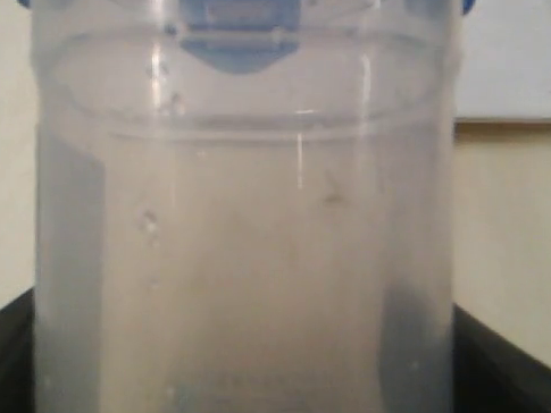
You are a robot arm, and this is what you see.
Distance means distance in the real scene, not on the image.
1. Report the point-to-point distance between the spot at pixel (478, 225) and the spot at pixel (498, 292). A rough figure will do.
Approx. 3 centimetres.
2. How far from the camera would you say the spot at pixel (498, 292) is? A rough figure will do.
Approx. 19 centimetres.
3. Give me the range from the camera to the spot at pixel (478, 225). A rough figure will do.
Approx. 21 centimetres.
4. Depth check: is the spot at pixel (545, 41) in front of the spot at pixel (484, 138) from the camera's point of view? (Y/N)
N.
5. Relative to the camera, is the spot at pixel (470, 295) farther off than the spot at pixel (33, 137)? (Y/N)
N.
6. How far are the spot at pixel (545, 41) and the spot at pixel (484, 138) from each other? A rough figure will do.
Approx. 8 centimetres.
7. I'd like to know the distance between the spot at pixel (35, 209) and the spot at pixel (33, 137). A rough figure will do.
Approx. 5 centimetres.
